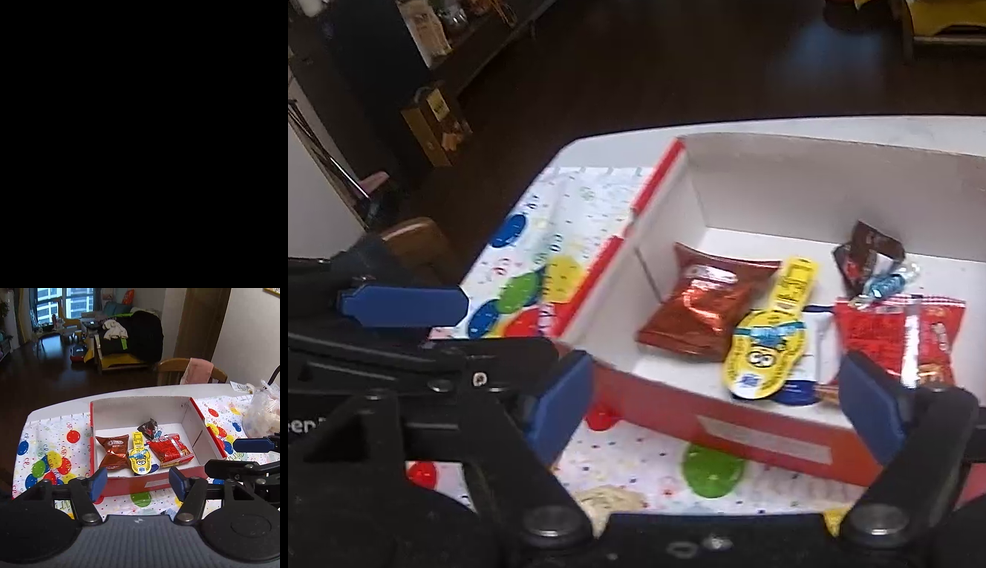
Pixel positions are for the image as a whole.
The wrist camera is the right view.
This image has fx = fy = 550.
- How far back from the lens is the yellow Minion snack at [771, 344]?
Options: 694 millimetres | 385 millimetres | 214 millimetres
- 385 millimetres
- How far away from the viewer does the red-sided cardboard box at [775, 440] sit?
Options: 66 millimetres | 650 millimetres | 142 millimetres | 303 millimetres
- 303 millimetres
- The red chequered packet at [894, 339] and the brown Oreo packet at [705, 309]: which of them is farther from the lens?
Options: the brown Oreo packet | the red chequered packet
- the brown Oreo packet
